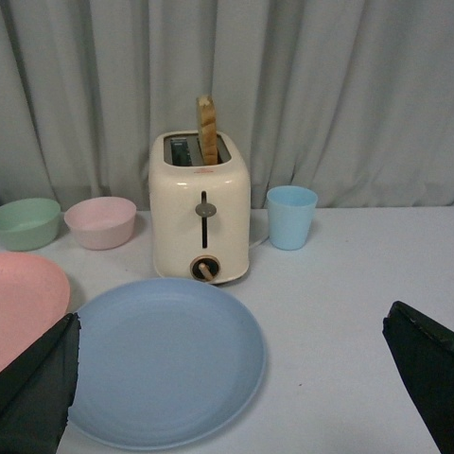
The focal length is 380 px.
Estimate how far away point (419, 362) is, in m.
0.085
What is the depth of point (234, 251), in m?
0.489
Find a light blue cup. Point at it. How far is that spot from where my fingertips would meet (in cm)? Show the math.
Where the fingertips would meet: at (216, 316), depth: about 10.0 cm
Light blue cup: at (290, 198), depth: about 61.0 cm
Ahead = object depth - fingertip depth = 61.0 - 10.0 = 51.0 cm
Right of the fingertips: about 16.1 cm
Down from the fingertips: about -7.7 cm
Total distance = sqrt(ahead^2 + right^2 + down^2) = sqrt(51.0^2 + 16.1^2 + (-7.7)^2) = 54.0 cm
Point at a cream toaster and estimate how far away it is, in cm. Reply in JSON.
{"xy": [200, 200], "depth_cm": 44.6}
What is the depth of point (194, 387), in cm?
38.0
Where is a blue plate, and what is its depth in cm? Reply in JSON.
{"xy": [172, 352], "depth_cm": 42.0}
